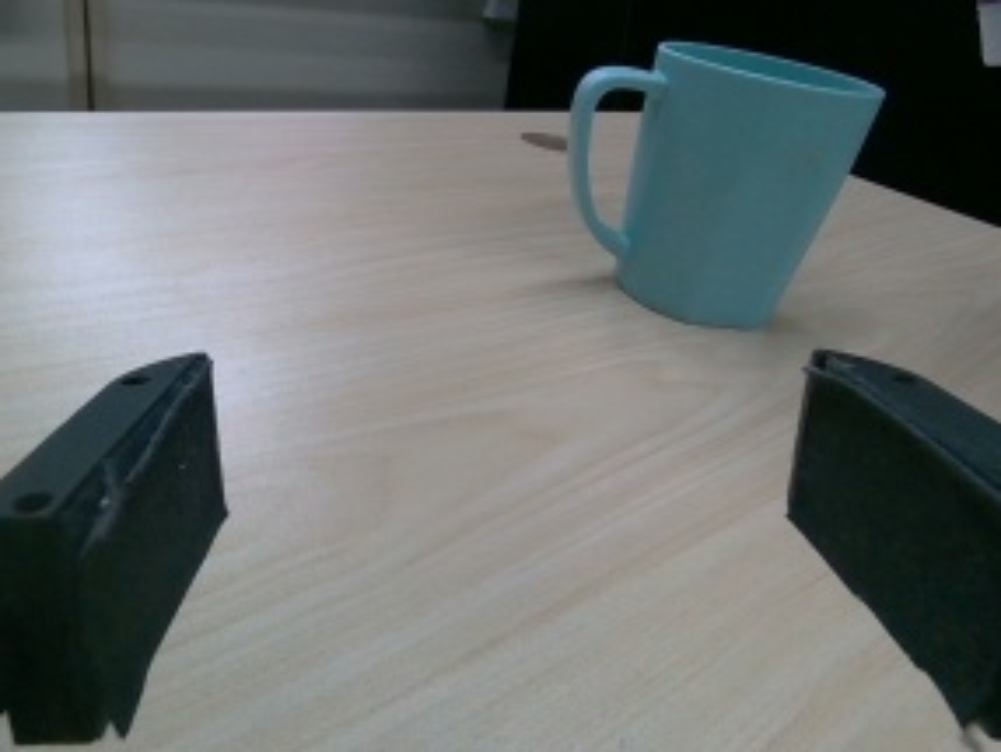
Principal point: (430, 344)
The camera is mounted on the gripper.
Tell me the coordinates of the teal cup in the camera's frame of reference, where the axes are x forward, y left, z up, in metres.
(0.269, -0.117, 0.080)
